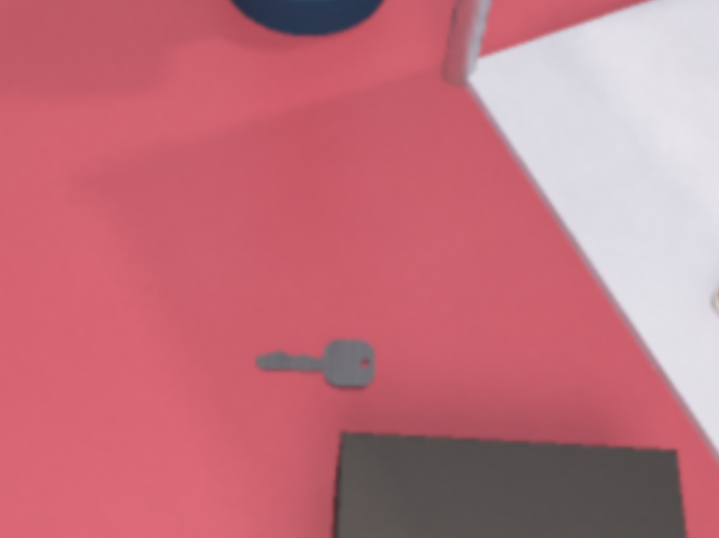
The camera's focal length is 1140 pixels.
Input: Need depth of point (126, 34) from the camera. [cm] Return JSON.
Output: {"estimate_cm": 60.7}
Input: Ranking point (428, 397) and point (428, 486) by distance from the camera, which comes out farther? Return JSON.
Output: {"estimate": "point (428, 397)"}
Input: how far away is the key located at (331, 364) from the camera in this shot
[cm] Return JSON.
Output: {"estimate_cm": 51.0}
